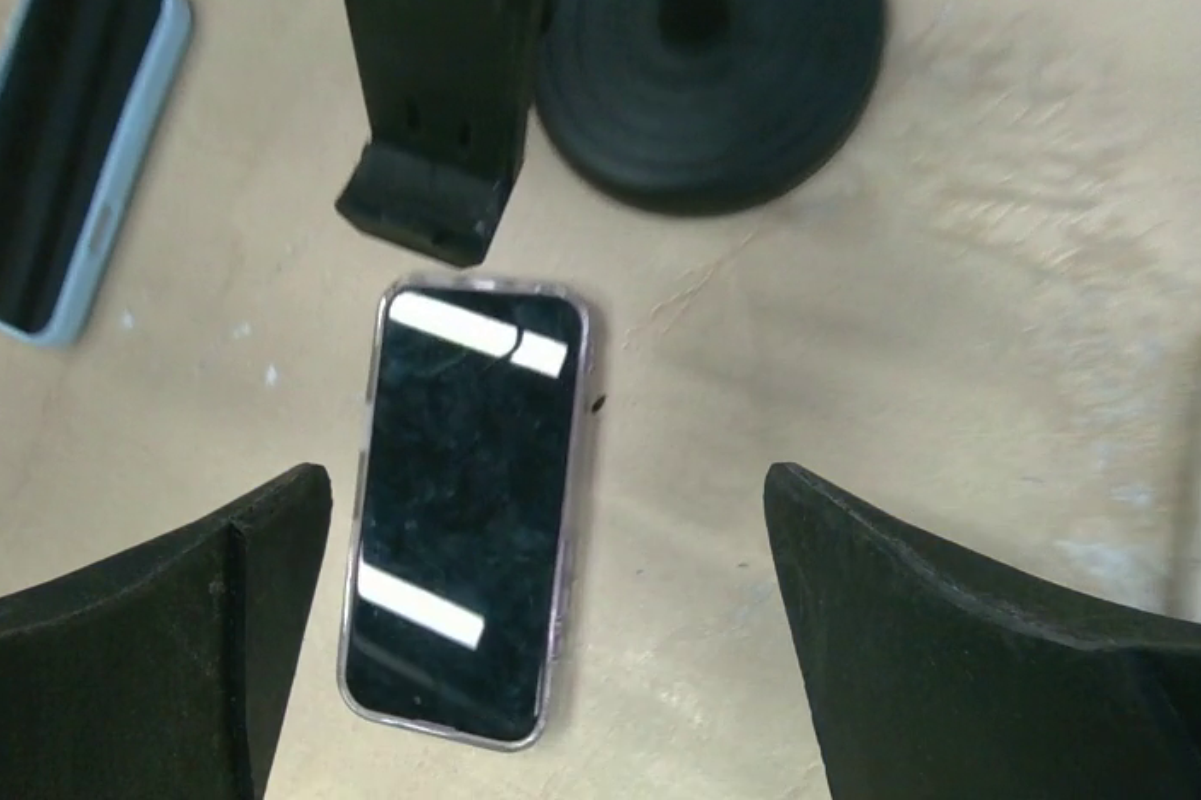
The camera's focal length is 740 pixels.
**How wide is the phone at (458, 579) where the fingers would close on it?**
About 0.077m across.

